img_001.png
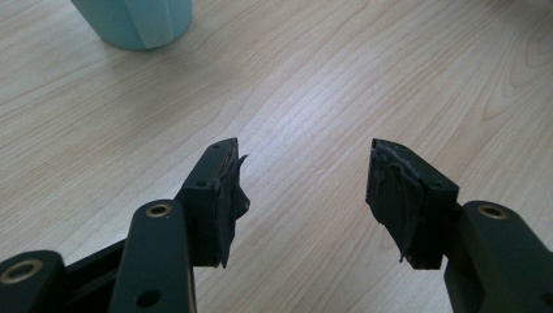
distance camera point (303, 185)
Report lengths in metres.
~0.171 metres
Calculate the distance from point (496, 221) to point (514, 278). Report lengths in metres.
~0.018 metres
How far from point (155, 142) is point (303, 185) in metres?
~0.092 metres
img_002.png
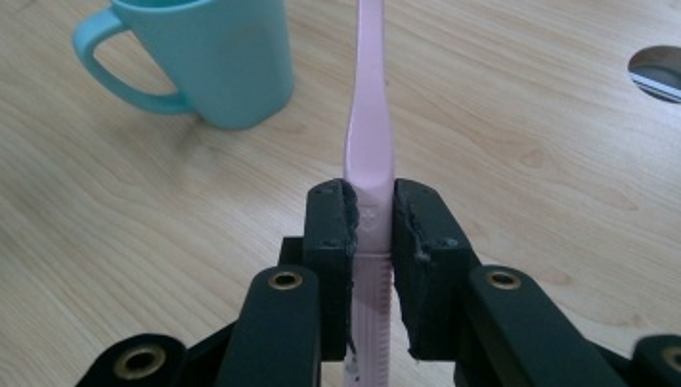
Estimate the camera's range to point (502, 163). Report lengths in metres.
~0.245 metres
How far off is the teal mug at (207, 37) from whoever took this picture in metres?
~0.202 metres
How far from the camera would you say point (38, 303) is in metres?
~0.233 metres
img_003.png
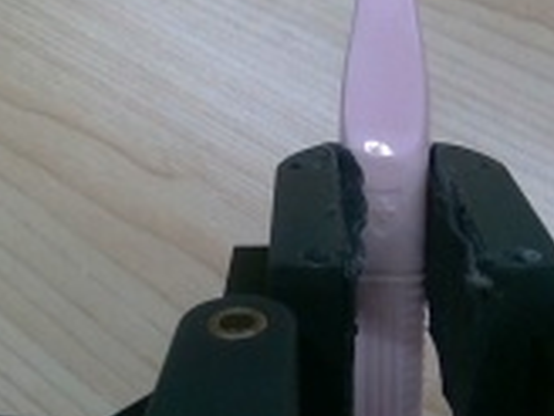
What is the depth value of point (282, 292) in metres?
~0.074 metres
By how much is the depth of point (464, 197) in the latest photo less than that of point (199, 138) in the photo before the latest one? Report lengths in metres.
0.193 metres
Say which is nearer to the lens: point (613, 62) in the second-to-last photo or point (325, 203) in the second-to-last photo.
Point (325, 203) in the second-to-last photo
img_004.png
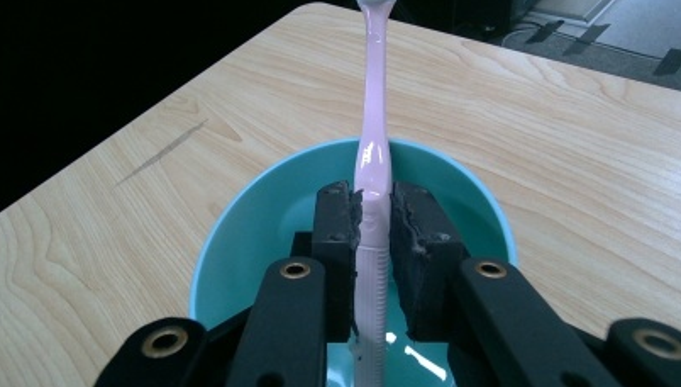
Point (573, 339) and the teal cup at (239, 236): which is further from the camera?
The teal cup at (239, 236)
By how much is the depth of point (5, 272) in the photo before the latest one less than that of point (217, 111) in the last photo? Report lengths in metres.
0.123 metres
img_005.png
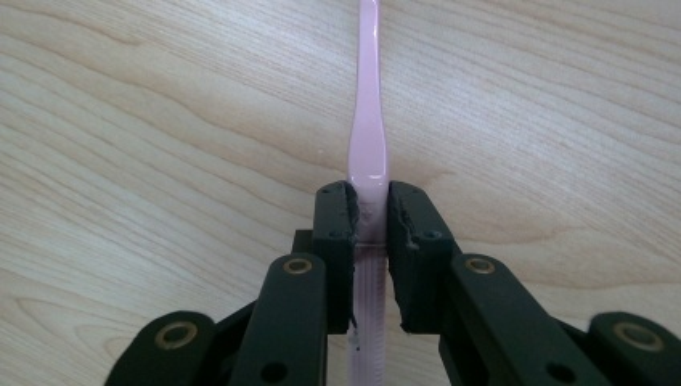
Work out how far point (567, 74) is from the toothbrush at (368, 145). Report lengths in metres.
~0.092 metres
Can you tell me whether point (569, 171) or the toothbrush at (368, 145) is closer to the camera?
The toothbrush at (368, 145)
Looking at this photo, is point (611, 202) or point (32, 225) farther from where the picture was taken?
Point (32, 225)
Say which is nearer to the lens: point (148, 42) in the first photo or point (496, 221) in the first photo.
Point (496, 221) in the first photo
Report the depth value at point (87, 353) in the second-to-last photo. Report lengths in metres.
~0.211 metres
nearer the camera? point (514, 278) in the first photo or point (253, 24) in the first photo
Point (514, 278) in the first photo
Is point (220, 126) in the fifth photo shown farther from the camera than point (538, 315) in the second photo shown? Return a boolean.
True
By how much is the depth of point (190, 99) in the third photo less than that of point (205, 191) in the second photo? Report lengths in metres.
0.050 metres
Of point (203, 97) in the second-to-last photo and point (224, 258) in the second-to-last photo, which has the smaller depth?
Point (224, 258) in the second-to-last photo
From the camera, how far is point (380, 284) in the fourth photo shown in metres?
~0.095 metres
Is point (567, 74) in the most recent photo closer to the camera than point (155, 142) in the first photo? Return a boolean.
True
